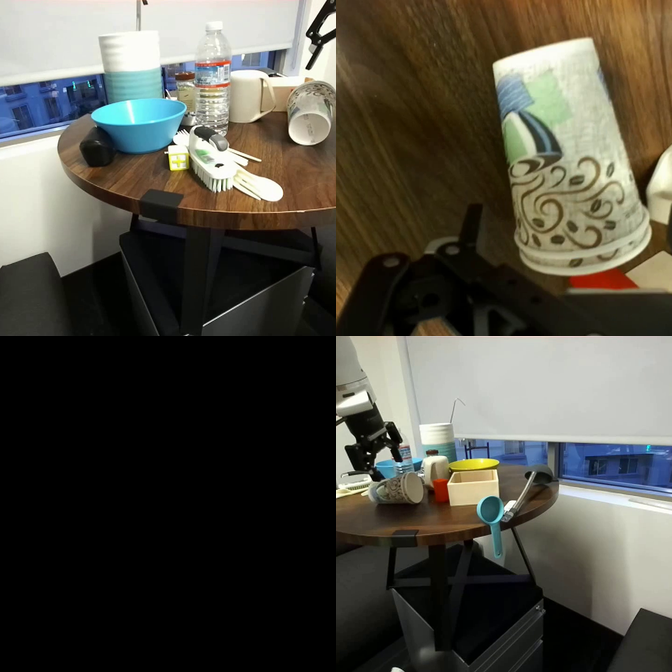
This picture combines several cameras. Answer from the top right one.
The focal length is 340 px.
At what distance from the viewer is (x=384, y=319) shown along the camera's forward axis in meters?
0.086

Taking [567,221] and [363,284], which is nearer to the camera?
[363,284]

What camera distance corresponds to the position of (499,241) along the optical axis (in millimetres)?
267

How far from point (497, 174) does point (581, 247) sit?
0.317 ft

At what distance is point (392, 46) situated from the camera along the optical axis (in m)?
0.205

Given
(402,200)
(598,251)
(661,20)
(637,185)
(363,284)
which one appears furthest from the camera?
(637,185)

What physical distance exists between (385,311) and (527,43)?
0.190m

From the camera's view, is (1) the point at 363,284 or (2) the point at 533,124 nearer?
(1) the point at 363,284

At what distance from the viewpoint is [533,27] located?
0.745 feet

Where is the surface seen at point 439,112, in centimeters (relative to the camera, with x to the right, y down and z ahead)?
(-4.2, -3.6, 22.4)

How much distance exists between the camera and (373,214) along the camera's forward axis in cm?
23.0

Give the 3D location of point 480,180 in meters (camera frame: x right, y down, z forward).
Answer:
(-0.017, 0.009, 0.247)

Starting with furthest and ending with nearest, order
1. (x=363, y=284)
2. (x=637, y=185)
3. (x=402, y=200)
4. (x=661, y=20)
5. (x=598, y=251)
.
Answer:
1. (x=637, y=185)
2. (x=661, y=20)
3. (x=402, y=200)
4. (x=598, y=251)
5. (x=363, y=284)

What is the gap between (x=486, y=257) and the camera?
0.878 ft

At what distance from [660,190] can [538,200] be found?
0.126m

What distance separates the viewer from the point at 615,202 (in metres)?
0.172

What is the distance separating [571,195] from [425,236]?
0.397ft

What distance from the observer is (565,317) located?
75 mm

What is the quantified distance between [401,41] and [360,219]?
116 millimetres

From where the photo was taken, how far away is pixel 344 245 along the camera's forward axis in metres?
0.229

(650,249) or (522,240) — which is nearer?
(522,240)

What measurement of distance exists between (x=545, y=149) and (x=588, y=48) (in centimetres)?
5.9

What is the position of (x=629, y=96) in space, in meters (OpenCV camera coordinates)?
(0.099, -0.056, 0.266)
